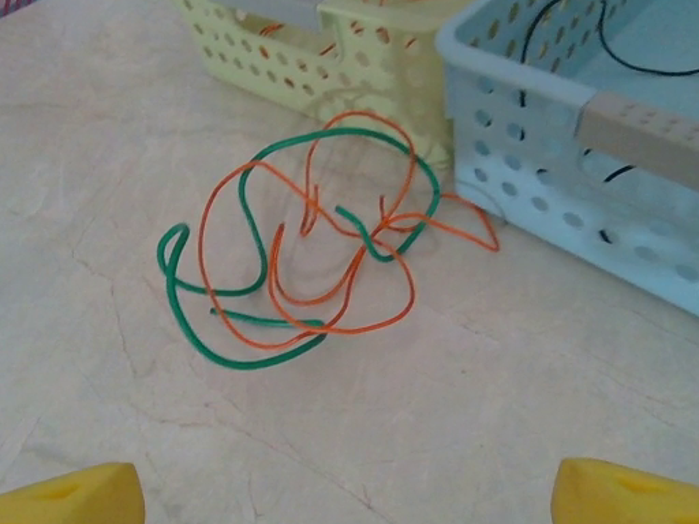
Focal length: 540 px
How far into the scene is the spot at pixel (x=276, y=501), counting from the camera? 18.4 cm
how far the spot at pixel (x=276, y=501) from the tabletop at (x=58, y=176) 24.4 cm
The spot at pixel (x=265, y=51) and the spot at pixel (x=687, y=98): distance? 22.1 cm
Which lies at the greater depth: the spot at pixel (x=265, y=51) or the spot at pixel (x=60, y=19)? the spot at pixel (x=60, y=19)
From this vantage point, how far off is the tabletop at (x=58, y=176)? 32.0 cm
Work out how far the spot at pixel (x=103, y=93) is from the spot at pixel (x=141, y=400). 25.0 cm
